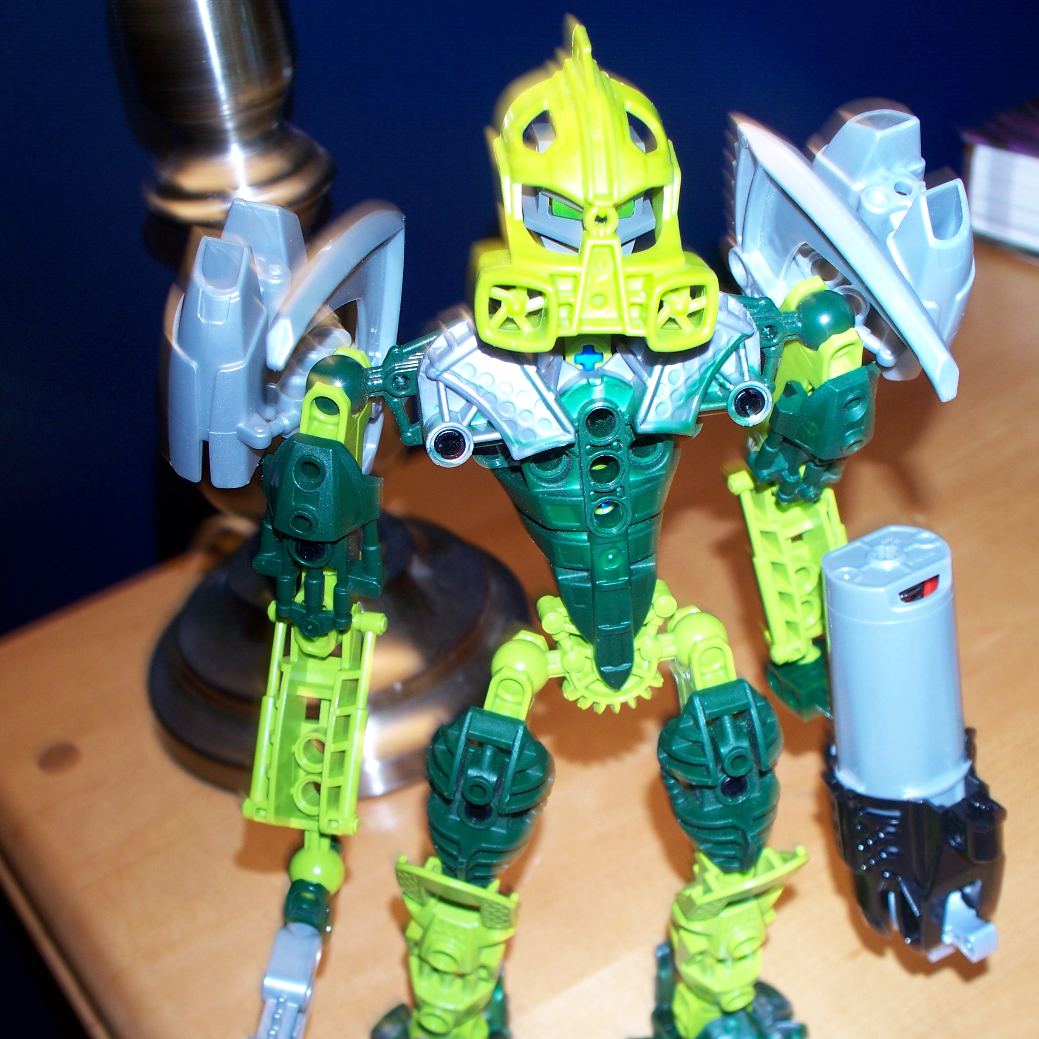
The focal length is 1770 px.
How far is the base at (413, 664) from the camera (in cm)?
51.0
